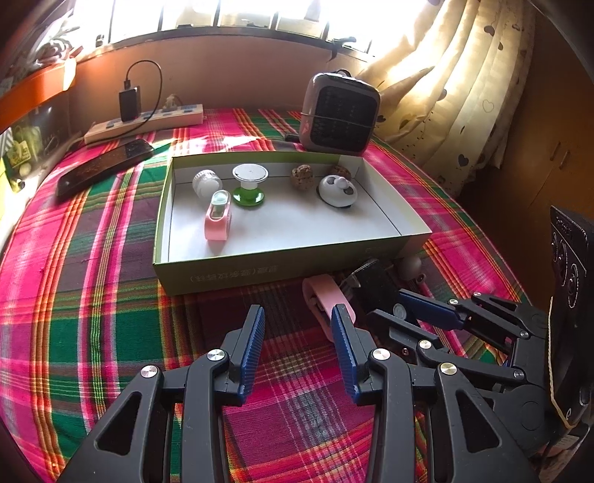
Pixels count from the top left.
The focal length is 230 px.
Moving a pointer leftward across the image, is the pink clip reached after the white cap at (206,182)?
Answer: No
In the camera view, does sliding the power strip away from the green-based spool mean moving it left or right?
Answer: Left
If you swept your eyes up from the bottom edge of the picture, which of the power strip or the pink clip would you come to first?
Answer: The pink clip
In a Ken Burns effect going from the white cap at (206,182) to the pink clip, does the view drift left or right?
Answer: Right
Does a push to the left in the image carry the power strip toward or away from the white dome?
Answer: Away from
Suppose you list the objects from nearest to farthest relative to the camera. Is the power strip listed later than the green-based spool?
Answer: Yes
